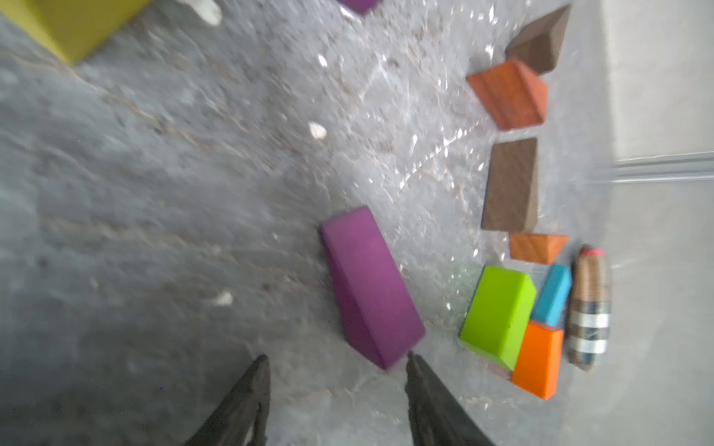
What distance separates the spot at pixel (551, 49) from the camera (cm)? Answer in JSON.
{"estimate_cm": 18.4}
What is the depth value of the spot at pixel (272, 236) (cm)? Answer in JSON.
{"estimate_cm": 9.7}
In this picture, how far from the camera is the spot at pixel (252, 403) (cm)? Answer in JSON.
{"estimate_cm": 7.4}
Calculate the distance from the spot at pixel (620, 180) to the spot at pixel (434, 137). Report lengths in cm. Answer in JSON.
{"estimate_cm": 70.7}
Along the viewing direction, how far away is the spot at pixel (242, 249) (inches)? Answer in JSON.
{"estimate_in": 3.6}
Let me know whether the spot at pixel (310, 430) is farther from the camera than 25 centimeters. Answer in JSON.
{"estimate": false}
